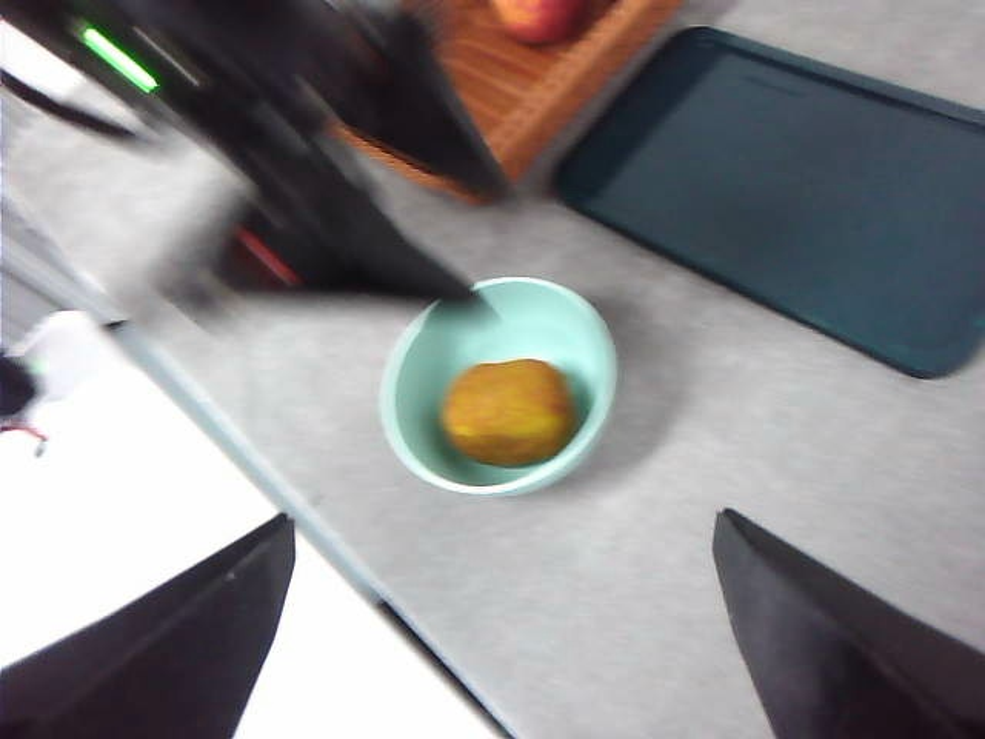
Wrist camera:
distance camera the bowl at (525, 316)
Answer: 39.6 centimeters
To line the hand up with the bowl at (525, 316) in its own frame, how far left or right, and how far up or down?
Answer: 1.2 centimeters to the right; 4.4 centimeters down
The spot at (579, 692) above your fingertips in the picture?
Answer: no
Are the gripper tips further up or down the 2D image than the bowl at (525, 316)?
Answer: down
